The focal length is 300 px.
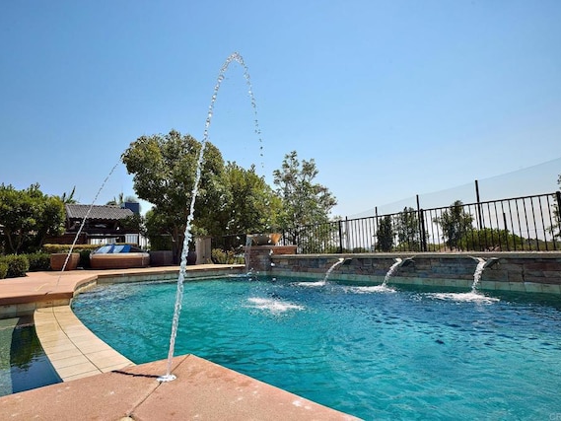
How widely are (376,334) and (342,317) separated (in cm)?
99

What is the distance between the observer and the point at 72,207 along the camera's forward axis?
26588 millimetres

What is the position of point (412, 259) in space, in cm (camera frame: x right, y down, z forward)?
(350, 131, 831)

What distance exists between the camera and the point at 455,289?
724 centimetres

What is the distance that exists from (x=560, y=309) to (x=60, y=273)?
14.1 metres

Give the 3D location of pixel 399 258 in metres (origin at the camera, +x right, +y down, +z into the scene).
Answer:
(3.28, 1.34, 8.61)

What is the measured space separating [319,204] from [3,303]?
25905mm

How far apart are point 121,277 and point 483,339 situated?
10681mm

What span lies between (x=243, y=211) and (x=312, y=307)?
15.2 meters

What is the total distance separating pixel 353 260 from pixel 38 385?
860cm

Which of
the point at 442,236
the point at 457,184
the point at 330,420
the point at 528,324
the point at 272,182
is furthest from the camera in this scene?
the point at 272,182

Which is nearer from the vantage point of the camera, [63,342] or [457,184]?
[63,342]

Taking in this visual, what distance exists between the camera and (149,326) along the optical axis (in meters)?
4.69

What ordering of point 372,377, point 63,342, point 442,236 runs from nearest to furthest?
point 372,377, point 63,342, point 442,236

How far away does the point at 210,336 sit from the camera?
4.19m

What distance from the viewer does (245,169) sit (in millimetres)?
23069

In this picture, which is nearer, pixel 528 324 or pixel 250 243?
pixel 528 324

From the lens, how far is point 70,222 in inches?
1001

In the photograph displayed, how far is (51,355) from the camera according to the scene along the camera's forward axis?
2.75 meters

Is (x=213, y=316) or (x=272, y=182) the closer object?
(x=213, y=316)

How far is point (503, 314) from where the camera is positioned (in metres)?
4.75

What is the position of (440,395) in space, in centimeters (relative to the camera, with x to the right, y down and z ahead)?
(117, 136, 230)

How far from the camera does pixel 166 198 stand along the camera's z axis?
55.4ft
